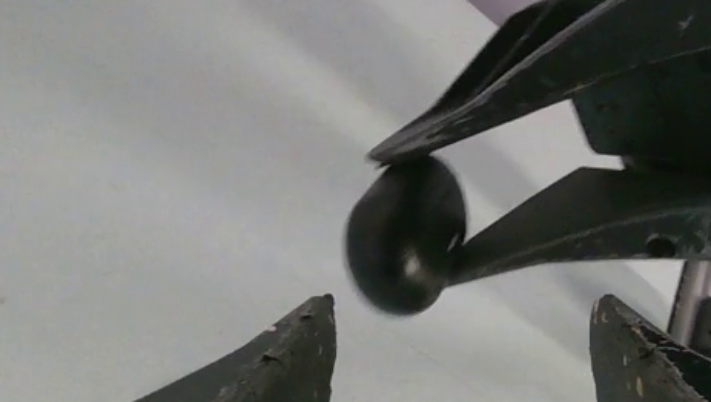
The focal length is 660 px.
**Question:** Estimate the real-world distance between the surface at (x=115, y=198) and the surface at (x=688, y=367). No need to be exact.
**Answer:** Just about 46 centimetres.

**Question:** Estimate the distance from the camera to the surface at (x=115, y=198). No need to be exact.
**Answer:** The depth is 49 centimetres.

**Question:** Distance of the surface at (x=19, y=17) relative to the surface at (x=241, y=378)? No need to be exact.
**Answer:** ~53 centimetres

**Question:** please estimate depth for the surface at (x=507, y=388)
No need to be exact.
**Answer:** About 53 centimetres from the camera.

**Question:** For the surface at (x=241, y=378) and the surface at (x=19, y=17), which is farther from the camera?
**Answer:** The surface at (x=19, y=17) is more distant.

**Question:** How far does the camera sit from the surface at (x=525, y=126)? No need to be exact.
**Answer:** That's 71 centimetres.

